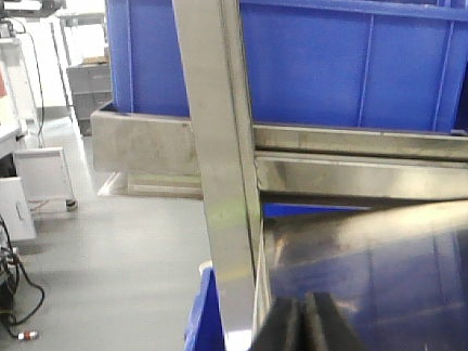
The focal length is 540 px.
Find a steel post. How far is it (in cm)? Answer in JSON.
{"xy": [220, 124], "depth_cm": 61.2}
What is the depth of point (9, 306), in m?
1.954
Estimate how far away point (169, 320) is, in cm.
189.3
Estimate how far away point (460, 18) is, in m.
0.634
